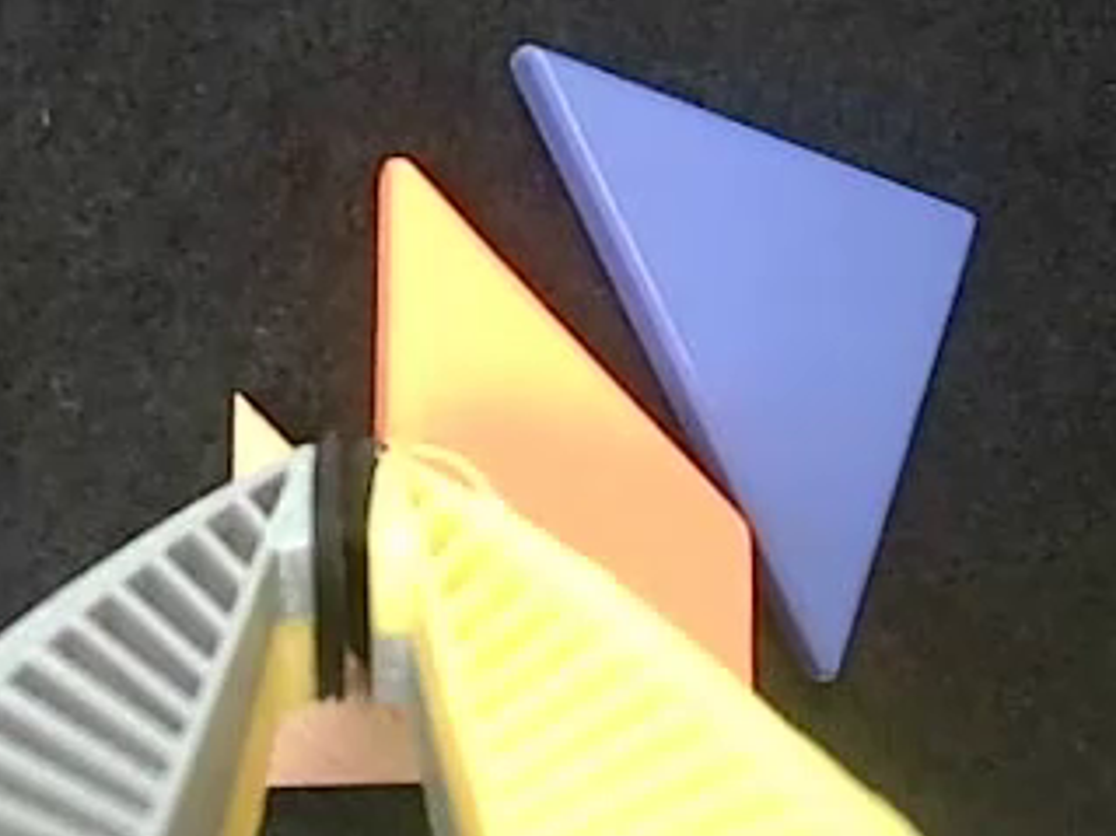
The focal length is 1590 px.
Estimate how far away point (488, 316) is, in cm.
14.8
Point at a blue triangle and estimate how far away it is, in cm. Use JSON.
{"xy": [767, 316], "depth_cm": 15.1}
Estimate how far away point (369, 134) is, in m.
0.16
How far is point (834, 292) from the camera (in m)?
0.15
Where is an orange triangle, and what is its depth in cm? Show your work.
Pixel: (537, 452)
Endpoints: (376, 277), (753, 681)
Size in the image = sqrt((753 - 376)^2 + (681 - 277)^2) = 553 px
Physical size ≈ 5.1 cm
Depth = focal length * physical size / size in the image = 1590 * 5.1 / 553 = 14.7 cm
